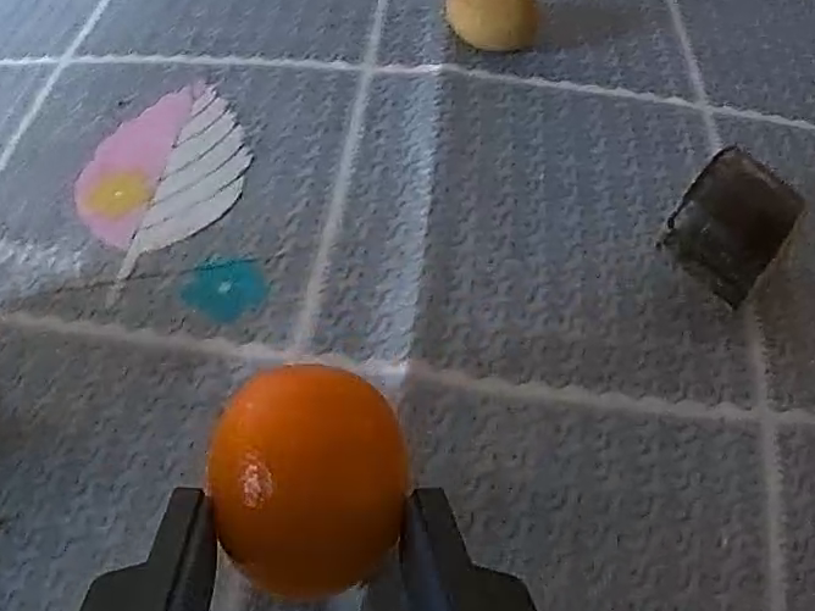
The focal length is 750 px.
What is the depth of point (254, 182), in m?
0.198
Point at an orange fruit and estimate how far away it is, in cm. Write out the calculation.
Position in the image: (305, 457)
Edges: (308, 365), (308, 598)
Size in the image = 598 - 365 = 233 px
Physical size ≈ 3.9 cm
Depth = focal length · physical size / size in the image = 750 · 3.9 / 233 = 12.6 cm
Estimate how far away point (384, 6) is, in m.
0.244
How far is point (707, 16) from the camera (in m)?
0.231
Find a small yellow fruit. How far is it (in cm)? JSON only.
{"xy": [494, 11], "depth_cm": 20.8}
